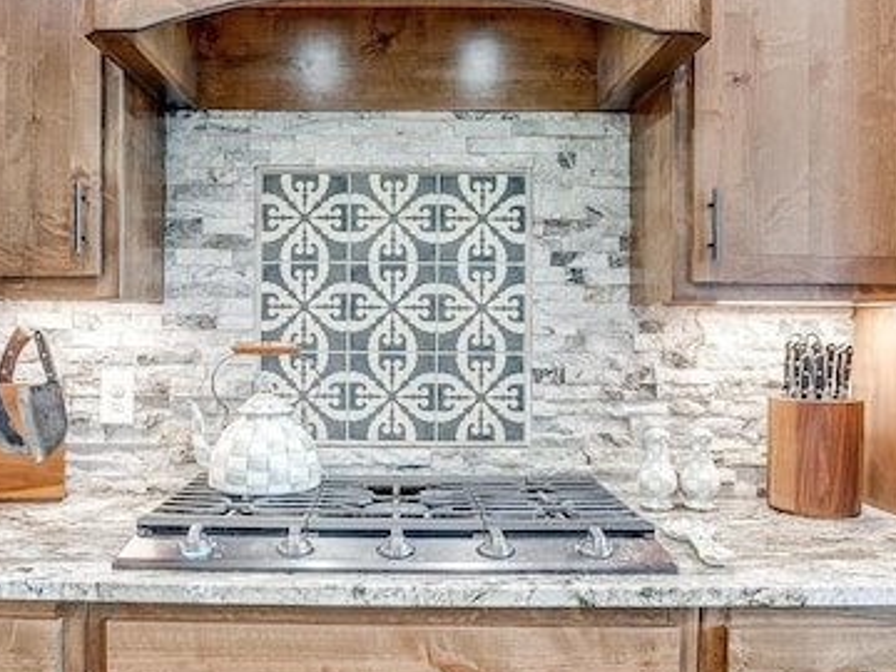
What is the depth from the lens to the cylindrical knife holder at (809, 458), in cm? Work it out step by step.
Opposite edges: (814, 400), (814, 518)
Actual size across the line of sight ~ 23.6 cm
Size in the image = 518 - 400 = 118 px
Focal length ~ 980 px
Distance = focal length * actual size / size in the image = 980 * 23.6 / 118 = 196.0 cm
